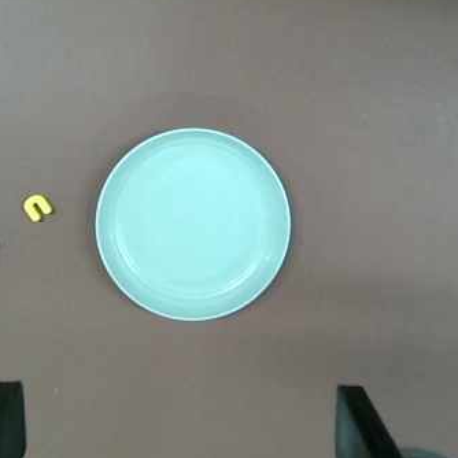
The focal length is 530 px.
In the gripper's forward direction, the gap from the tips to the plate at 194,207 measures 401 millimetres.
